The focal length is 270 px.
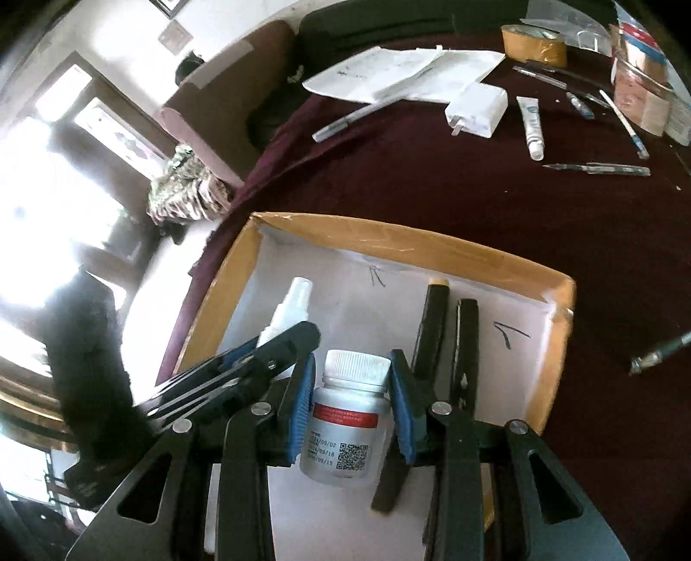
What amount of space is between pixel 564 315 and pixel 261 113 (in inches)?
53.12

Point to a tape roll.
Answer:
(533, 41)

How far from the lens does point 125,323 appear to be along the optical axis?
6.641 ft

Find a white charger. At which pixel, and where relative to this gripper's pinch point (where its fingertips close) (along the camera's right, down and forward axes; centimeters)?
(475, 110), offset (11.0, -19.4, 4.1)

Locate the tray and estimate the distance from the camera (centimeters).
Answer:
(557, 345), 9.0 centimeters

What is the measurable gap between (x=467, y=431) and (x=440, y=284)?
3.71 inches

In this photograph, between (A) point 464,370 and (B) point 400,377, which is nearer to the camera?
(B) point 400,377

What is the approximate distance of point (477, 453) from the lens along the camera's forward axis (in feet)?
0.18

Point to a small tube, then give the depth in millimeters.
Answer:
[531, 125], 157 millimeters

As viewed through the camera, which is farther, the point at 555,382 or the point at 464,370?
the point at 464,370

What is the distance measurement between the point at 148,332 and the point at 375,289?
229.3cm

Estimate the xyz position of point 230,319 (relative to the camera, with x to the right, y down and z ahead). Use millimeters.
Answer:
(-100, 23, 211)

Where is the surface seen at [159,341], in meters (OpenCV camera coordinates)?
(-1.393, 0.371, 1.593)

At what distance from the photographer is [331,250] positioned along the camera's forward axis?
7.69 inches

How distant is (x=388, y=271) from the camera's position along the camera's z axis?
0.17m

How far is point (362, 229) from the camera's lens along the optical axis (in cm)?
15.6

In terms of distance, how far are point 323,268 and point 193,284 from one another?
0.574ft

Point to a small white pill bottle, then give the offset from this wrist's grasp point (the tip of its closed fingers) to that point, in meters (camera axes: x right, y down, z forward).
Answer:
(345,427), offset (-0.002, 0.018, -0.031)

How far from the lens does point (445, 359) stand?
13.4 centimetres

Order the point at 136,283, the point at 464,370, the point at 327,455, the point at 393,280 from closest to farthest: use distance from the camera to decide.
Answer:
the point at 327,455 → the point at 464,370 → the point at 393,280 → the point at 136,283

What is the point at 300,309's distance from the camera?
0.537 ft

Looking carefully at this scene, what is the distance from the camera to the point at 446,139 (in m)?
0.20

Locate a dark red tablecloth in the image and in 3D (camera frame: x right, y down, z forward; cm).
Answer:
[432, 181], at (6.7, -8.7, 19.0)
